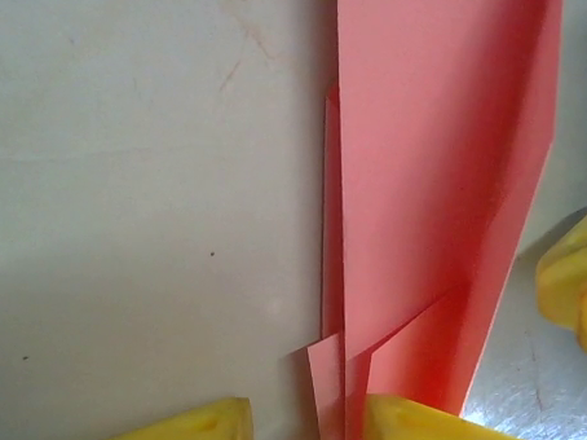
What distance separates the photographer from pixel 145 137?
0.248 feet

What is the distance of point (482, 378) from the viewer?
0.137m

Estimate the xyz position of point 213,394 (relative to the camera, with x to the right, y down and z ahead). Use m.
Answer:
(-0.014, 0.031, 0.089)

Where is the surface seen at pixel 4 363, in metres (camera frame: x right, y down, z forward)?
(-0.040, 0.020, 0.069)

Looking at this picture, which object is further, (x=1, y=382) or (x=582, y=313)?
(x=582, y=313)

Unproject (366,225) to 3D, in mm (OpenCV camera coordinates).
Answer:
(15, 1, 103)

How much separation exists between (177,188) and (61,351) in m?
0.029

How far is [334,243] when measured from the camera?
9.9 cm

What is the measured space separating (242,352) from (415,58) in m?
0.067

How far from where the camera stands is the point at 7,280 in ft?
0.223

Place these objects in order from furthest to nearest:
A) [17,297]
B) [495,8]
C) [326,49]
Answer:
[495,8], [326,49], [17,297]

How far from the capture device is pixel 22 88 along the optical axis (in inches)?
2.59

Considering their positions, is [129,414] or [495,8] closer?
[129,414]

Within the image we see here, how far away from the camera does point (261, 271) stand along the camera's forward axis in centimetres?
9.1

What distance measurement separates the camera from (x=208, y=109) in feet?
0.264

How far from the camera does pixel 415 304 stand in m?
0.114

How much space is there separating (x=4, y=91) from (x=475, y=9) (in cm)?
9.4

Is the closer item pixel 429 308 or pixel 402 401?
pixel 402 401

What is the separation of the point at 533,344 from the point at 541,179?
0.164ft

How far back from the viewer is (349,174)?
0.099 metres

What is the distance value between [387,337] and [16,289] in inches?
2.89

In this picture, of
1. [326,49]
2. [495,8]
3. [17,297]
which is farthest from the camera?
[495,8]
